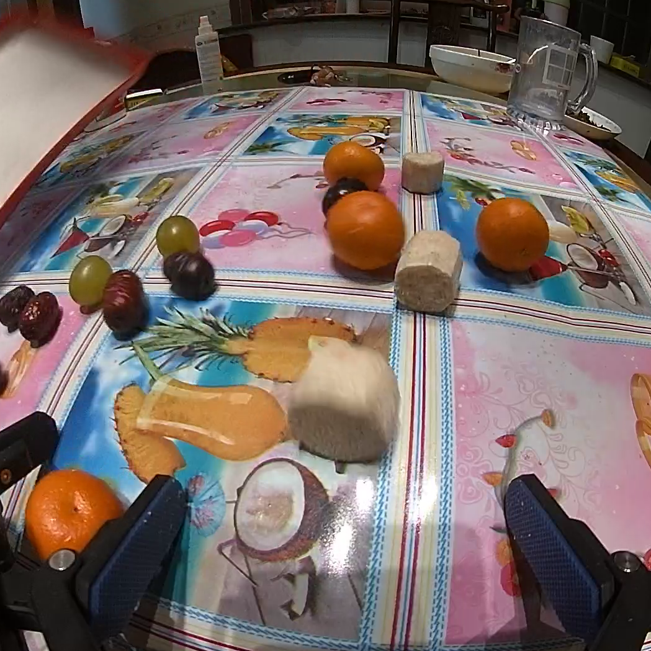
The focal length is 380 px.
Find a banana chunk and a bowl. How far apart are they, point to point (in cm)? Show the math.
Banana chunk: pixel (344, 401), depth ≈ 10.4 cm
Bowl: pixel (471, 63), depth ≈ 46.0 cm
Offset across the image ≈ 56.9 cm
Depth offset = 46.0 − 10.4 = 35.6 cm
Straight-line distance = √(offset across the image² + depth offset²) = √(56.9² + 35.6²) = 67.1 cm
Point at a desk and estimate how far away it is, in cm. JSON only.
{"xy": [564, 398], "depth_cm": 13.1}
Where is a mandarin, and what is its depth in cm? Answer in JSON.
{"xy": [70, 510], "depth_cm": 8.2}
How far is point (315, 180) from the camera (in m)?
0.23
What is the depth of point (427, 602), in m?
0.09
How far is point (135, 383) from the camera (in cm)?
13.6
